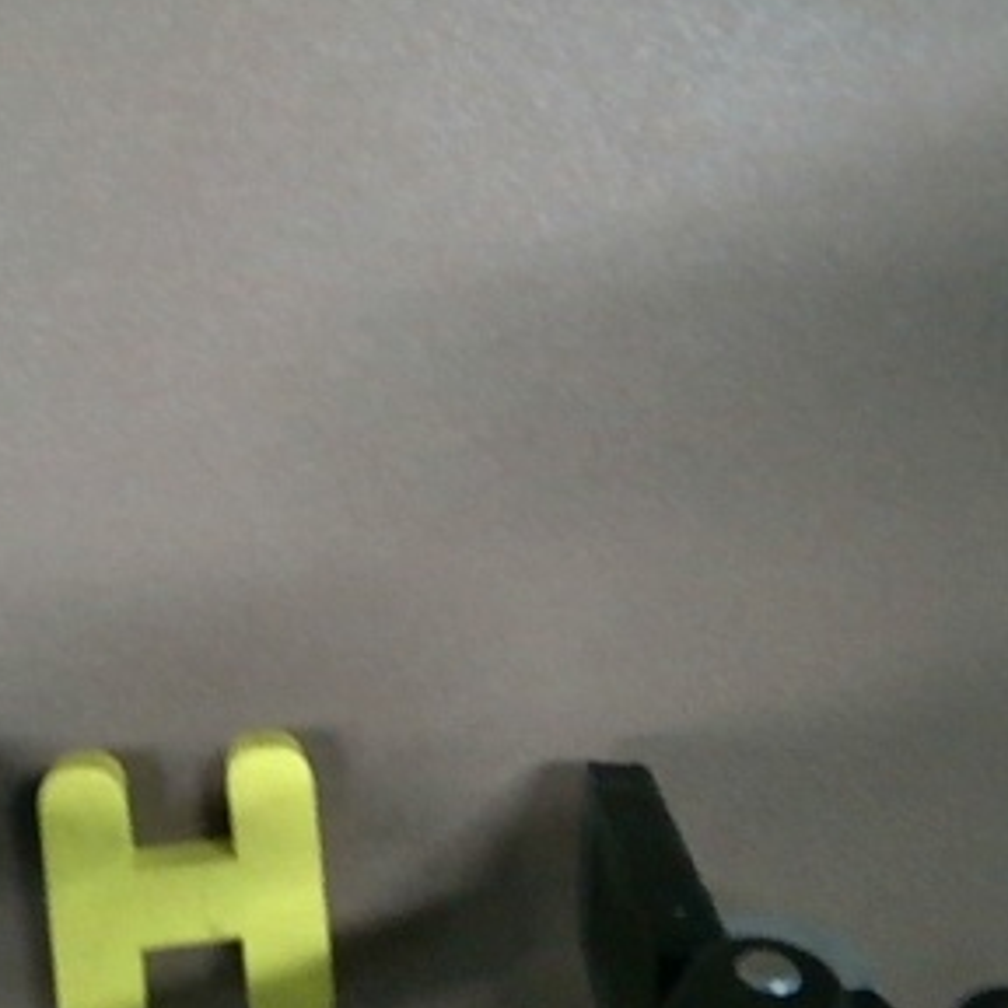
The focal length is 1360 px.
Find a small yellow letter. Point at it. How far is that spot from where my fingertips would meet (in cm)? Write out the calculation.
Where the fingertips would meet: pixel (261, 849), depth ~ 16.4 cm
Small yellow letter: pixel (131, 901), depth ~ 14.2 cm
Ahead = object depth - fingertip depth = 14.2 - 16.4 = -2.2 cm
Right of the fingertips ~ -1.2 cm
Down from the fingertips ~ -0.3 cm
Total distance = sqrt(ahead**2 + right**2 + down**2) = sqrt((-2.2)**2 + (-1.2)**2 + (-0.3)**2) = 2.5 cm
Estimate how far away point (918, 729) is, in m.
0.16
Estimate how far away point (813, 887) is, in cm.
15.6
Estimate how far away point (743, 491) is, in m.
0.16
